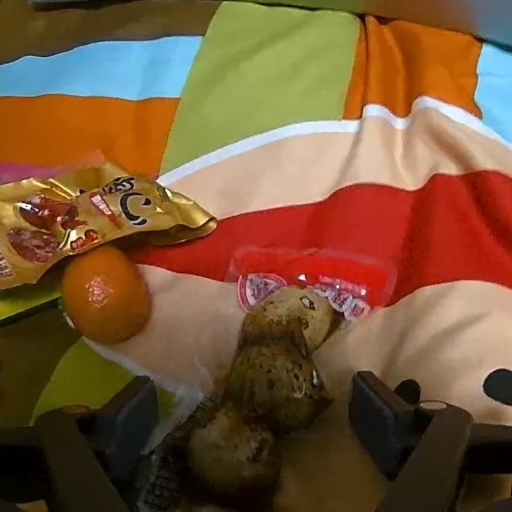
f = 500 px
Without touching the camera, which way should the small orange ball be moved sideways so that it's centred horizontally in the frame?
Right.
The small orange ball wider than 2 cm? Return a boolean.
True
